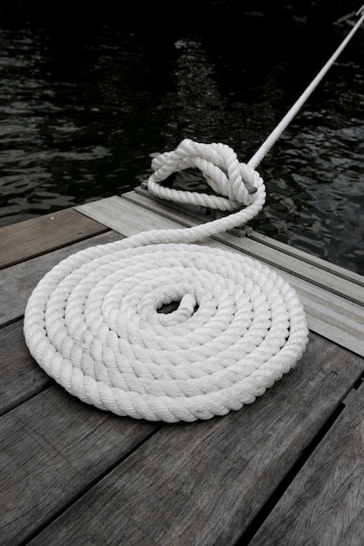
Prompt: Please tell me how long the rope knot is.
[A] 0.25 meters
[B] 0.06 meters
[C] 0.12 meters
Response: [A] 0.25 meters

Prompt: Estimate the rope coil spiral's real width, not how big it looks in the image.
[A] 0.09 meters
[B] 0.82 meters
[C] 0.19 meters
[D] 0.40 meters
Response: [D] 0.40 meters

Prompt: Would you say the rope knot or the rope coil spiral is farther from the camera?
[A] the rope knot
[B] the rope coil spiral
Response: [A] the rope knot

